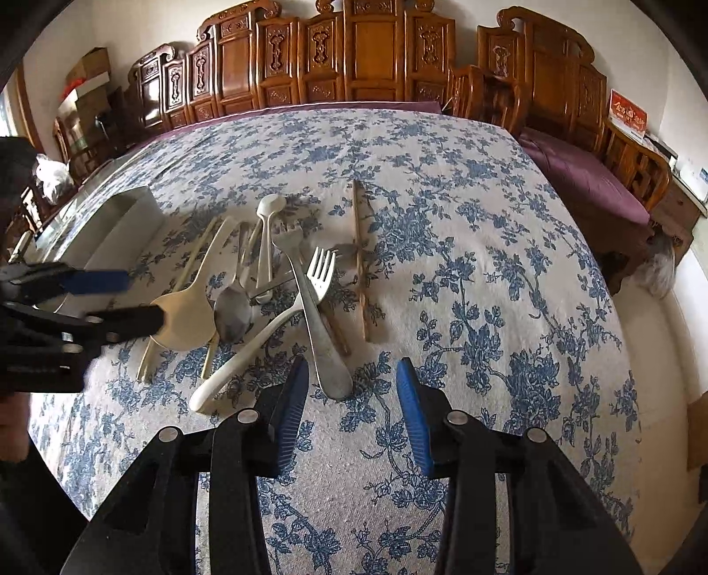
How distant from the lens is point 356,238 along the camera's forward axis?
237mm

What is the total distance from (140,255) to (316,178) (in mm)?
242

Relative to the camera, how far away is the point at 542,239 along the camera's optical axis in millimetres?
237

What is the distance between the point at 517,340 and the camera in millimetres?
172

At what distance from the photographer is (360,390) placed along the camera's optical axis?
160 mm

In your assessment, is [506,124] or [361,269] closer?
[361,269]

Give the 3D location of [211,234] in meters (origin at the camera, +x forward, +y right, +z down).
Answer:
(0.262, -0.153, -0.070)

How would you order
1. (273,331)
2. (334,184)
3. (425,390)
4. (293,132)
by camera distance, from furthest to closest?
(293,132) → (334,184) → (273,331) → (425,390)

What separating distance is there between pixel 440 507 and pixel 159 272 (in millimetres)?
314

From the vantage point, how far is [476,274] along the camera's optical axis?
21.1cm

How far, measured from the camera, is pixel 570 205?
0.564 m

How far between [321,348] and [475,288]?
0.422ft

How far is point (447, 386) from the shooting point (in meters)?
0.158

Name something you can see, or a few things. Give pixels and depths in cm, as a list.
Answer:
- dark metal spoon (232, 309): 19.2 cm
- metal fork (329, 362): 17.1 cm
- white fork (269, 327): 18.1 cm
- flower-print table (465, 282): 20.6 cm

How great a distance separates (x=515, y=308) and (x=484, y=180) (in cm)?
20.7

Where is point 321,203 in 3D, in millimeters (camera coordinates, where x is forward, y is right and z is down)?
(279, -34, -102)

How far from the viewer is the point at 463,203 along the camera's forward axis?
0.883 ft

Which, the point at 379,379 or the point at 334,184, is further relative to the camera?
the point at 334,184
